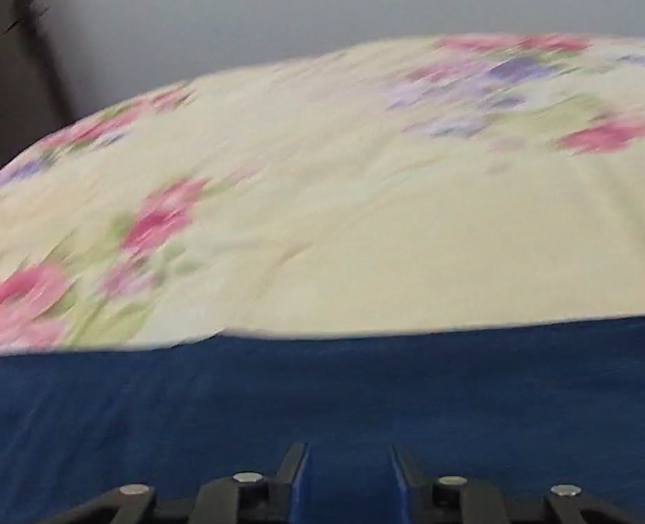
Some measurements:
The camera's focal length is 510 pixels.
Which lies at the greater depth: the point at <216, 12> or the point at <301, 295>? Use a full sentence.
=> In this photo, of the point at <216, 12> and the point at <301, 295>, the more distant one is the point at <216, 12>.
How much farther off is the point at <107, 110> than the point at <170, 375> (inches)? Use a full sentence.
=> Along the optical axis, the point at <107, 110> is offset behind the point at <170, 375> by 33.9 in.
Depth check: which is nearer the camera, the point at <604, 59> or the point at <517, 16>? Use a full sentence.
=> Of the point at <517, 16> and the point at <604, 59>, the one nearer the lens is the point at <604, 59>.
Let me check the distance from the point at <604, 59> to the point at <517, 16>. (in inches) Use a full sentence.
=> The vector from the point at <604, 59> to the point at <517, 16> has a length of 49.2 in.
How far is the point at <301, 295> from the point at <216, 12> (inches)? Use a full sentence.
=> Taking depth into account, the point at <301, 295> and the point at <216, 12> are 78.4 in apart.
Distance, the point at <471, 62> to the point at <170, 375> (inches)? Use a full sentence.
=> As the crow flies, the point at <471, 62> to the point at <170, 375> is 25.6 in.
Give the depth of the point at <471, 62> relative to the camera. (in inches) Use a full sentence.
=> The image puts the point at <471, 62> at a depth of 28.5 in.
